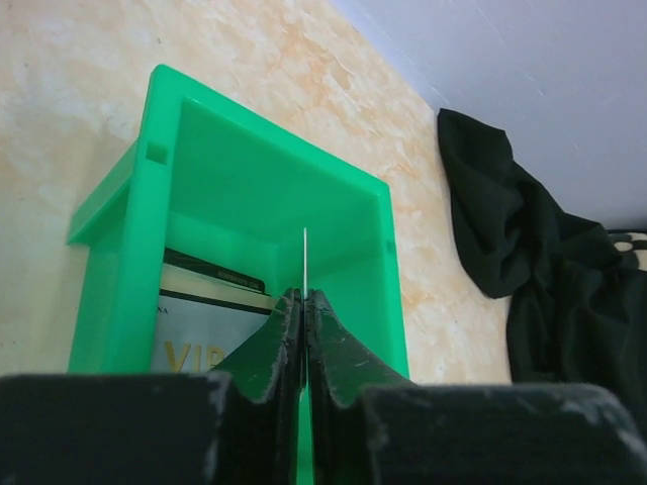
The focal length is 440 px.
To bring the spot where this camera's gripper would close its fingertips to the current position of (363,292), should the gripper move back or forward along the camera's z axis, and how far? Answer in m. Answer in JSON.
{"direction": "forward", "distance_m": 0.047}

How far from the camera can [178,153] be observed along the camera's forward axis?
0.167m

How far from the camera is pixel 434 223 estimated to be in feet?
1.339

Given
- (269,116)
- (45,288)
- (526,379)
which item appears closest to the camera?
(45,288)

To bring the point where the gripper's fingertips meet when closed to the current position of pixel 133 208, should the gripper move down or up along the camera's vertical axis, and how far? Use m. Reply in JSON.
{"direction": "up", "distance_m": 0.029}

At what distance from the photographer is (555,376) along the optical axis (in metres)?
0.433

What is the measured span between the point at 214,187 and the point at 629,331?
44.2 cm

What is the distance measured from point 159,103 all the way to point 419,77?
0.405 m

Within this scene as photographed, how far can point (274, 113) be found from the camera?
29.6cm

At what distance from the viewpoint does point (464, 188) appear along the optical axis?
17.18 inches

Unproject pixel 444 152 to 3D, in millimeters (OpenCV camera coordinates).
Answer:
(125, -95, 461)

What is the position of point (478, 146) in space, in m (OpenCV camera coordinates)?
(0.164, -0.103, 0.471)

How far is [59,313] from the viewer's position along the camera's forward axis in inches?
6.50

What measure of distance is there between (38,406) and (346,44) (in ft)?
1.375

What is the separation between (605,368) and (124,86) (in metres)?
0.474

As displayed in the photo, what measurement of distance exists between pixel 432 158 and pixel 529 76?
0.477 ft

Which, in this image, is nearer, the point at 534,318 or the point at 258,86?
the point at 258,86

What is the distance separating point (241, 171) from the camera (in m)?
0.181

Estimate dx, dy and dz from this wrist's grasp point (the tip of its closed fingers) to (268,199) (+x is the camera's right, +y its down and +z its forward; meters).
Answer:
(-0.019, -0.039, 0.054)

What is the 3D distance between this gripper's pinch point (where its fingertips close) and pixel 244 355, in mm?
62

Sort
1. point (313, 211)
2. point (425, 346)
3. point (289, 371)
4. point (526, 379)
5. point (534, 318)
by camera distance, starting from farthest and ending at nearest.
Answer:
point (534, 318) > point (526, 379) > point (425, 346) > point (313, 211) > point (289, 371)

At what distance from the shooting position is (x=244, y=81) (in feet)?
0.935

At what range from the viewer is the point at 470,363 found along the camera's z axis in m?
0.374

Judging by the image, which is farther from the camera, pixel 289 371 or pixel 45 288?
pixel 45 288

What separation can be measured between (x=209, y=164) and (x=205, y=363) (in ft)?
0.271

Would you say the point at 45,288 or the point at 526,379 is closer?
the point at 45,288

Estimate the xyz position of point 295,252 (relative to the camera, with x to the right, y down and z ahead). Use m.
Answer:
(-0.016, 0.005, 0.245)
